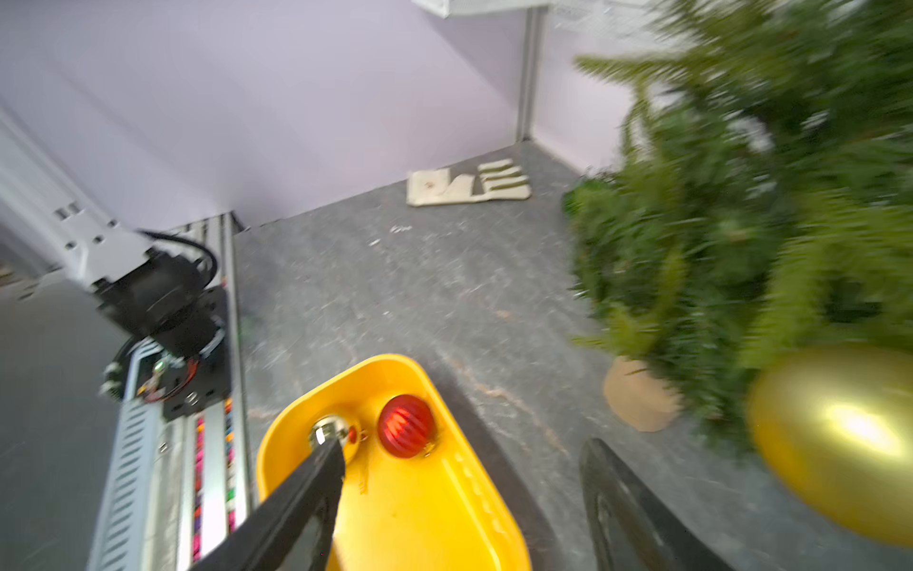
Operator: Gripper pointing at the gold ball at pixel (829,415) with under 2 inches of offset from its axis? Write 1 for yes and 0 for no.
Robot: 0
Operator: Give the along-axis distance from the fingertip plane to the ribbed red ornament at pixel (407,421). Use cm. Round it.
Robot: 16 centimeters
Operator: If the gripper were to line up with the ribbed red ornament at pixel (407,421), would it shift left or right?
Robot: left
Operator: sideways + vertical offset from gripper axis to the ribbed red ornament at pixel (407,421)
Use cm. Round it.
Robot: 5 centimeters to the left / 17 centimeters down
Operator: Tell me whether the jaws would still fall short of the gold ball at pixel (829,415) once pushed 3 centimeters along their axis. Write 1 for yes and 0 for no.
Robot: 0
